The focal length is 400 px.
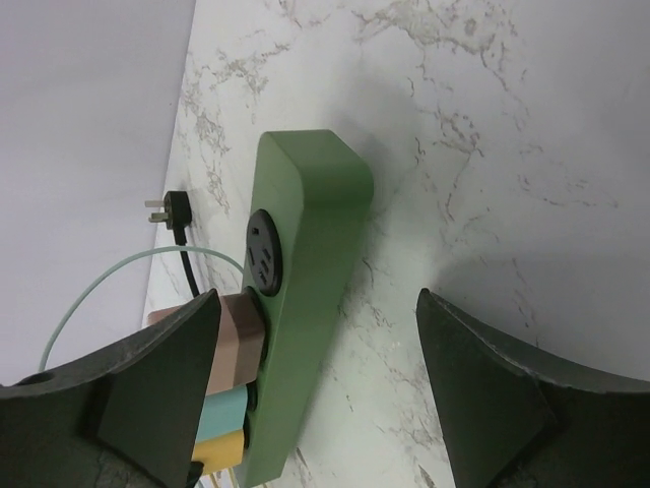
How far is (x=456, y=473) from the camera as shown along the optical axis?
10.7 centimetres

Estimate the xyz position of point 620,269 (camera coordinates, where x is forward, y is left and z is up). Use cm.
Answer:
(10.0, -7.5, -0.6)

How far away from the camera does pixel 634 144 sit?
0.093 meters

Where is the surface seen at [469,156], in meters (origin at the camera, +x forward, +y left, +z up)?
(0.130, -0.048, 0.029)

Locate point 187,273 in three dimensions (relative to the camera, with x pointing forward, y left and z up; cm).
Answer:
(40.2, 13.8, -2.9)

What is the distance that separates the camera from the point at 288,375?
0.192m

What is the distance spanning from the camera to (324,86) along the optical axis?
0.612ft

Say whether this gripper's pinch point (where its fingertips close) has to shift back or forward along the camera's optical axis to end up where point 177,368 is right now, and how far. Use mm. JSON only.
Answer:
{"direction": "back", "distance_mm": 44}

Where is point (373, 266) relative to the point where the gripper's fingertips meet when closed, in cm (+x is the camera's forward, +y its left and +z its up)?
(3.0, -2.4, 1.1)

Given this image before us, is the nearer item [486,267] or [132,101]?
[486,267]

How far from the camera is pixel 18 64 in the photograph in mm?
283

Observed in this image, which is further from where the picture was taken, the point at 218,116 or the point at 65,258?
the point at 65,258

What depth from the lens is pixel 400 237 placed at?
16.2 cm

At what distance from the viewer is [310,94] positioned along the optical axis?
197 millimetres

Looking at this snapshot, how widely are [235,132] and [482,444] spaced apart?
0.245m

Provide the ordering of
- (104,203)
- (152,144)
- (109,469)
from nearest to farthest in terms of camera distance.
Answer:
(109,469)
(152,144)
(104,203)

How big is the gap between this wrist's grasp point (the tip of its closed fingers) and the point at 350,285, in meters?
0.048

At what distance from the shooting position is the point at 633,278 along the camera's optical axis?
0.320 feet

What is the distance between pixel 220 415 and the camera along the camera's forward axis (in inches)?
7.85

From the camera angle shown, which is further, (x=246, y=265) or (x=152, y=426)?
(x=246, y=265)

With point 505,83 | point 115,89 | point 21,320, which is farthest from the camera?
point 21,320

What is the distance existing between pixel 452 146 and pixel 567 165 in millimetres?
38

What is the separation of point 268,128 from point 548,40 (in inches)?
6.39

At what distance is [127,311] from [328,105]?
0.679 meters

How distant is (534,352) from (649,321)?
0.034m

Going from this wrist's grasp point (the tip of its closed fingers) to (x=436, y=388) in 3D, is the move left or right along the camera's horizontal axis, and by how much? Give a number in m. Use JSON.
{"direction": "right", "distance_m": 0.037}

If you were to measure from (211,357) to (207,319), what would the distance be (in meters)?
0.015
